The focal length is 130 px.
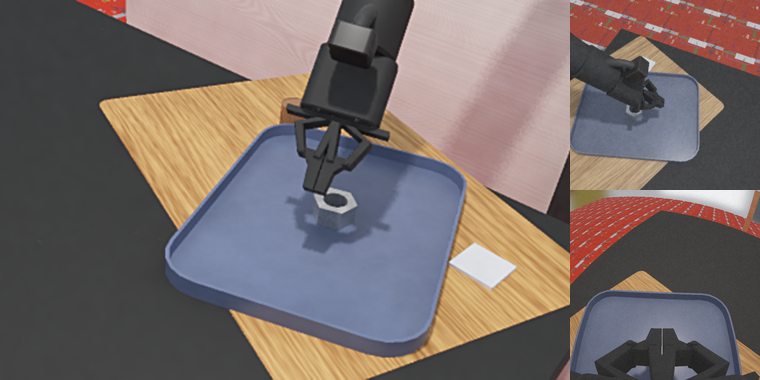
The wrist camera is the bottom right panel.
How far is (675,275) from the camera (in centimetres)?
26.1

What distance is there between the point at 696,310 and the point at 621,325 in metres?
0.123

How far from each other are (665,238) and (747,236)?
38.9cm

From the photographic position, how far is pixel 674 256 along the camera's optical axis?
0.305 m

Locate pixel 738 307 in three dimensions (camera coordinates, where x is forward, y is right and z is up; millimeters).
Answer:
(216, 142, -42)

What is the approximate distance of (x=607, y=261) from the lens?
0.283m

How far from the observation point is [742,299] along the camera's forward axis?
22.8 centimetres

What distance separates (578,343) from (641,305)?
11.9 cm

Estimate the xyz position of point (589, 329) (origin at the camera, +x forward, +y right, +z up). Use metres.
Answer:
(0.168, -0.118, -0.070)

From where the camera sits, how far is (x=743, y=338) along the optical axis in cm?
17.4

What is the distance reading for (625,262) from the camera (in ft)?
0.925

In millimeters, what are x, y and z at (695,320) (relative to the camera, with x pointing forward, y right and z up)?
(193, 49, -56)

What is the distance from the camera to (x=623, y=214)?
2.345m

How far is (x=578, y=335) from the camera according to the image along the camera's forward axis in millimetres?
147

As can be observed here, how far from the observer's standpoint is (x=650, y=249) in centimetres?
31.9

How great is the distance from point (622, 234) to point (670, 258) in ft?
5.481
